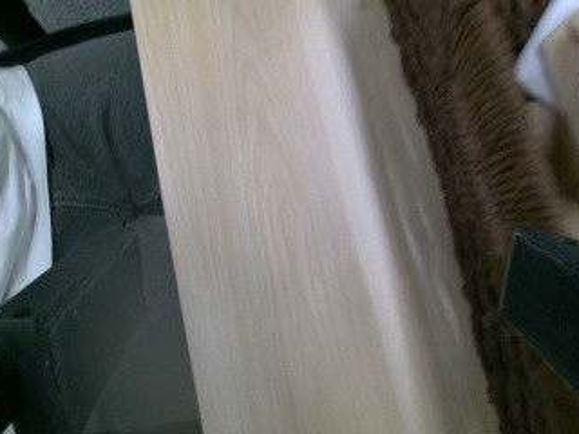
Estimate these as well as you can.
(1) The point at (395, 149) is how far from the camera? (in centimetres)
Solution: 22.8 cm, roughly.
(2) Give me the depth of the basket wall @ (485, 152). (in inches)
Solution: About 5.7 in from the camera.
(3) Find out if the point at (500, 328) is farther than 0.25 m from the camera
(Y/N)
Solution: N.
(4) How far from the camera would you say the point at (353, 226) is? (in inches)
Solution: Maybe 8.8 in.
